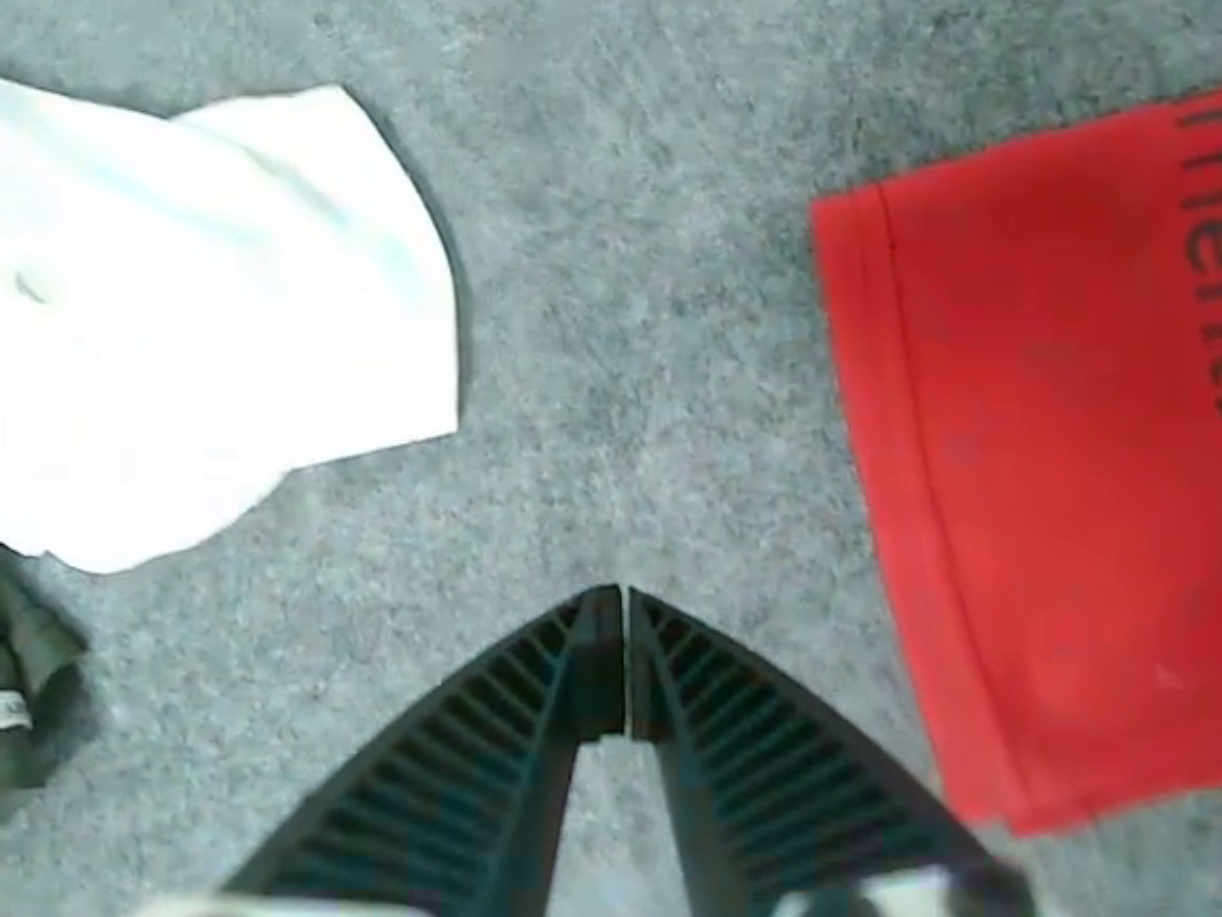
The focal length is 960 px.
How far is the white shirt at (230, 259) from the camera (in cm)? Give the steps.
True size ≈ 11.1 cm
Edges: (230, 98), (230, 523)
Apparent size = 523 - 98 = 425 px
Distance from the camera = focal length · true size / apparent size = 960 · 11.1 / 425 = 25.1 cm
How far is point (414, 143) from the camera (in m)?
0.246
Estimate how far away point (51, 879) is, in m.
0.276
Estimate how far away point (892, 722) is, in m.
0.228
